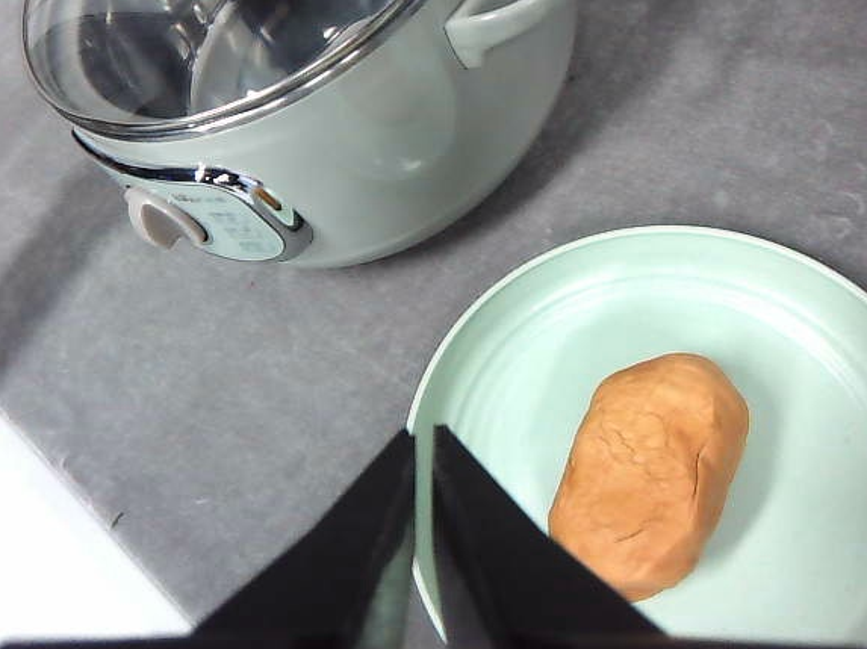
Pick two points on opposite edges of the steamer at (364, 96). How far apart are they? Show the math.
True span: about 22.9 cm
Opposite edges: (43, 96), (557, 96)
Span in the image = 557 - 43 = 514 px
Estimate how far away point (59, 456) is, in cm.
39.0
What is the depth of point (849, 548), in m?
0.239
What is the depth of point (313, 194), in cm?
28.1
